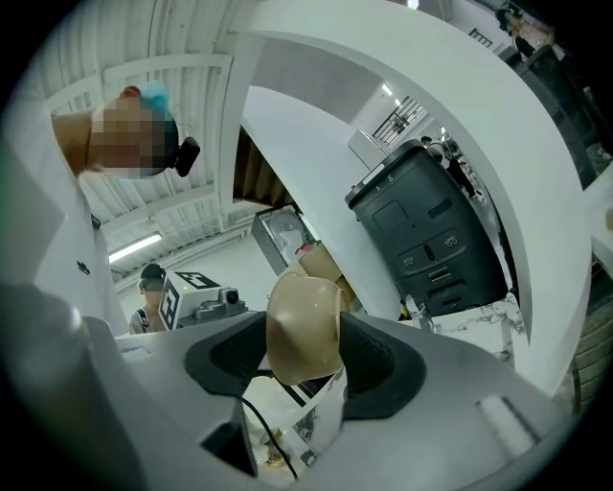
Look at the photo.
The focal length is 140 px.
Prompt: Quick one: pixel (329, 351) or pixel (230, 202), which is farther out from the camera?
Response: Pixel (230, 202)

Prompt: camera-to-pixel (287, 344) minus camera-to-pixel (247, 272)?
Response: -311.9 cm

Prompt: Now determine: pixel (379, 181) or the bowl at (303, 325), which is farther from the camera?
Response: Pixel (379, 181)

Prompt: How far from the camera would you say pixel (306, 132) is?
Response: 143.4 cm

